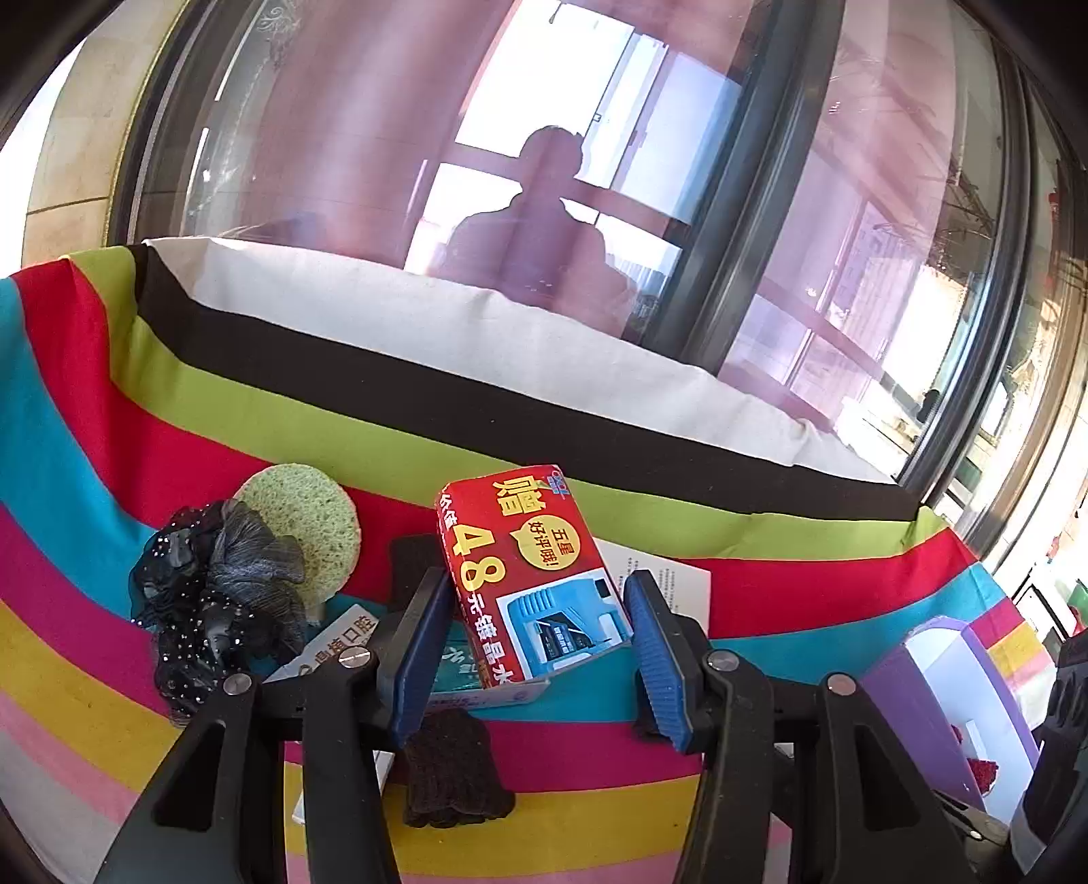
**How wide is the red box where the fingers would close on it?**
roughly 39 mm

**Give me the range from the camera to the black scrunchie.**
roughly 123 mm

**Estimate depth: the red box.**
roughly 107 mm

**In the actual world, the green round sponge seen at x=310, y=521 is how far from the black scrunchie seen at x=218, y=592?**
roughly 70 mm

